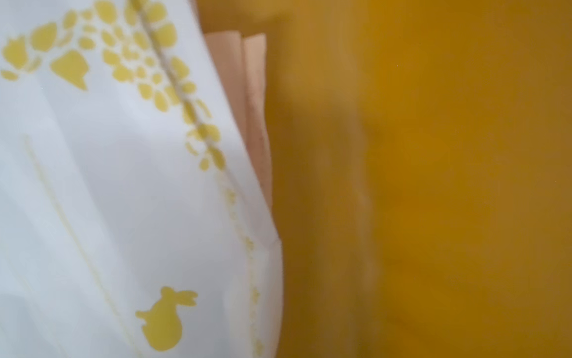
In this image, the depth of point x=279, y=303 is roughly 3.5 inches.
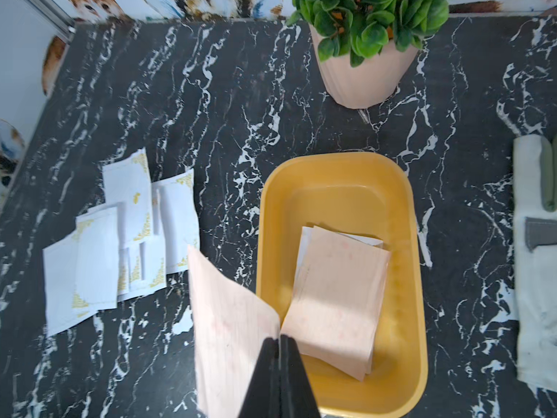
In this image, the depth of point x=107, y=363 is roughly 14.4 inches.
